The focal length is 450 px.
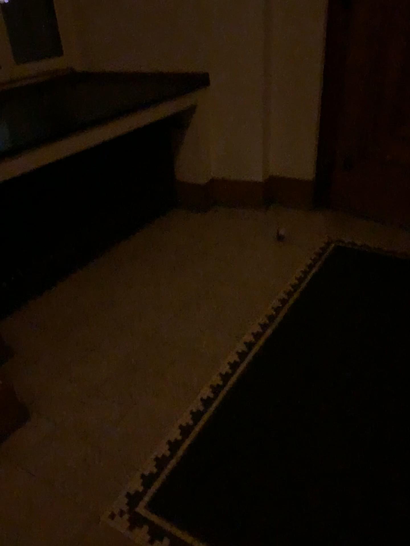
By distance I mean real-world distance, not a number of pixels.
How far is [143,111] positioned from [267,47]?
3.21ft

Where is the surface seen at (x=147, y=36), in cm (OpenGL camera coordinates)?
(-39, 160, -312)

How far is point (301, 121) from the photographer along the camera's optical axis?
314cm

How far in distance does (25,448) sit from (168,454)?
54 centimetres

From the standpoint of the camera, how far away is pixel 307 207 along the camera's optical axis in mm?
3336

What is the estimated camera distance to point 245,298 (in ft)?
7.95

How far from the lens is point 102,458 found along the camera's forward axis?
163 centimetres

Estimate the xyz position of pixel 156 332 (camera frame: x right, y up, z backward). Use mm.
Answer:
(-238, -324, -2225)

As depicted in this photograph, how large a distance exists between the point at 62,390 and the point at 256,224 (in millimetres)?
1769

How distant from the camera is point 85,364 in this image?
205 cm

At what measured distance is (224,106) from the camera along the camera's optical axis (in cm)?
316

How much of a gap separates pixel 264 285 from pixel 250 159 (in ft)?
3.89

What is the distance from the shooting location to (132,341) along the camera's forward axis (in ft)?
7.14

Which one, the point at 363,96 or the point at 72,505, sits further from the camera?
the point at 363,96

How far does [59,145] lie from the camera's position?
2.19m

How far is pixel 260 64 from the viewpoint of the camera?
2.97 meters

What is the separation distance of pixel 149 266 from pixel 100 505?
1488mm

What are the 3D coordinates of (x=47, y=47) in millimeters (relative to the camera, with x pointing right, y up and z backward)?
(-1182, 1659, -3396)

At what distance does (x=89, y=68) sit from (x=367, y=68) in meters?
1.96
